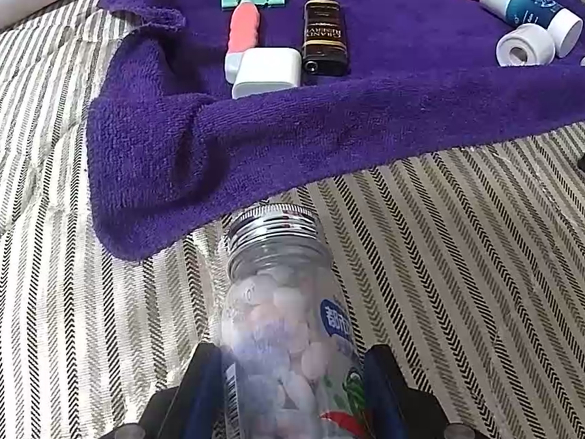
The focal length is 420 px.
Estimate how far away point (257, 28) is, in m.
0.208
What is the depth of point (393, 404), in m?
0.086
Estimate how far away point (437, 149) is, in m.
0.175
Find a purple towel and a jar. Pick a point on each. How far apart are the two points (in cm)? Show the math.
Purple towel: at (180, 155), depth: about 13.0 cm
Jar: at (297, 416), depth: about 9.0 cm
Offset across the image: about 7.8 cm
Depth offset = 13.0 - 9.0 = 4.0 cm
Distance = sqrt(offset across the image^2 + depth offset^2) = sqrt(7.8^2 + 4.0^2) = 8.8 cm
